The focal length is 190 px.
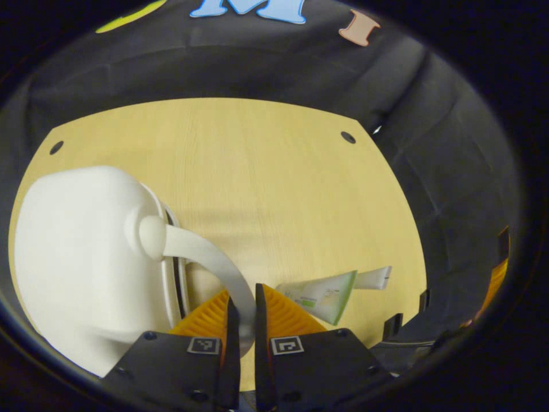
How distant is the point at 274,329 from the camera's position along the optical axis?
71 millimetres

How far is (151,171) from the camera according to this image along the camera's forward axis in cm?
24.9

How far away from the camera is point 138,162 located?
247mm

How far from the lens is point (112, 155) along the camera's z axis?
232 mm

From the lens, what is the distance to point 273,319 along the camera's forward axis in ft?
0.266

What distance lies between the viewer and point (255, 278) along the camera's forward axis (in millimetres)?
240

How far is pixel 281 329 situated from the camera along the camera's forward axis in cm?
7.0

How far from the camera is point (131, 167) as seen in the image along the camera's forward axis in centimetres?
23.8
